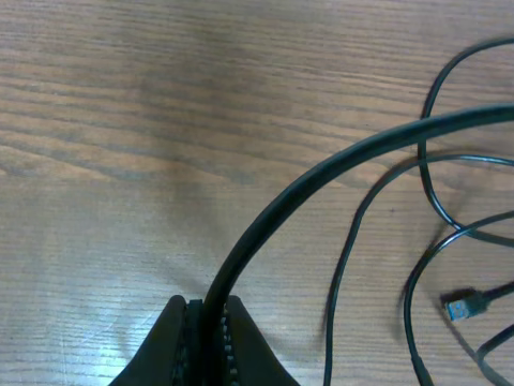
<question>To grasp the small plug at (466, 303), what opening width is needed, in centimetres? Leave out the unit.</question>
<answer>2.0</answer>
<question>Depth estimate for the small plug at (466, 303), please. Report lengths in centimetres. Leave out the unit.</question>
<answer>26.2</answer>
